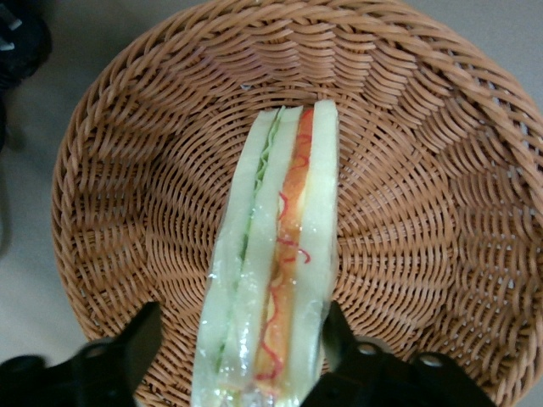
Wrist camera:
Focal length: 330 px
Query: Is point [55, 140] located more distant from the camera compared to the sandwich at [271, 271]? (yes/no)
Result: Yes
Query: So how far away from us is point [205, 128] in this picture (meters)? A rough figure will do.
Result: 0.21
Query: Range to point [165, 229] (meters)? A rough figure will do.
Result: 0.24
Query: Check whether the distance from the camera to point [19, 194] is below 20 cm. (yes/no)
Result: No
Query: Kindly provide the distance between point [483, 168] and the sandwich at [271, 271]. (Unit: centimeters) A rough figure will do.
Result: 12
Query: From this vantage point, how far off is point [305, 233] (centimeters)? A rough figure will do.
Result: 14
